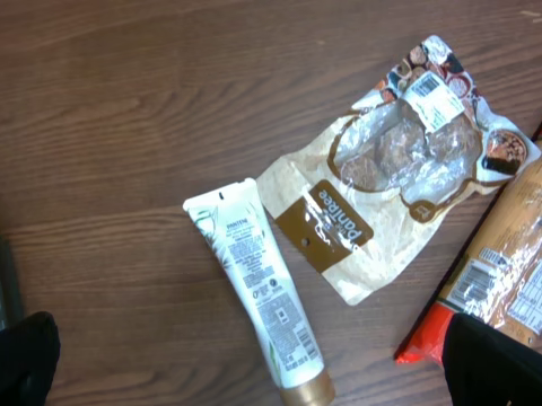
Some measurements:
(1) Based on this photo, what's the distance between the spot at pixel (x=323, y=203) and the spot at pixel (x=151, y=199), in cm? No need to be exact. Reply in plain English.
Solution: The distance is about 18 cm.
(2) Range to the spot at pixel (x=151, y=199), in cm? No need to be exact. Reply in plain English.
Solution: Approximately 38 cm.
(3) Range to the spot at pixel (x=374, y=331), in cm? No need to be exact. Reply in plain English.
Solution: Around 36 cm.
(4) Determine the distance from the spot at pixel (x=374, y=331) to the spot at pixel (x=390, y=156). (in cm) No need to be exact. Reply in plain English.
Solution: ~17 cm
